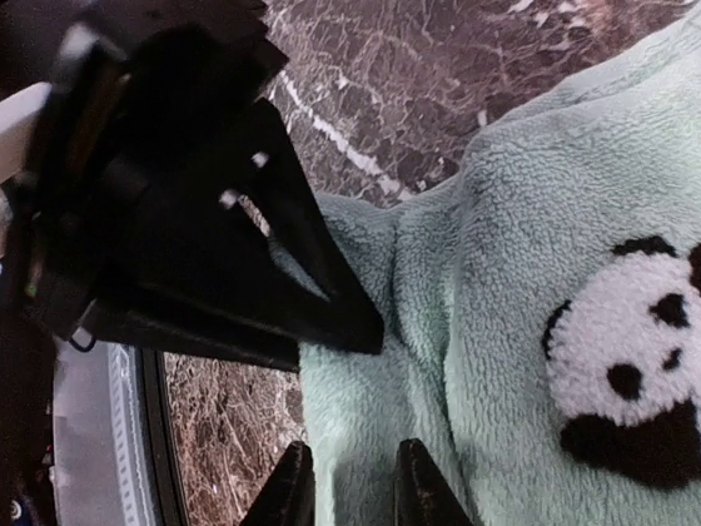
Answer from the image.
Calculate the gripper-frame translation, excluding approach, that aligns the gripper with the fuzzy black-and-white motif @ (655, 352). Answer: Right: 6.2 cm, up: 3.6 cm
move needed by the fingertips to reach the pale mint-green towel @ (644, 145), gripper frame Answer: Right: 7.0 cm, up: 7.1 cm, forward: 2.6 cm
How far away does the fuzzy black-and-white motif @ (655, 352) sit from the point where this was shot? Answer: 7.1 cm
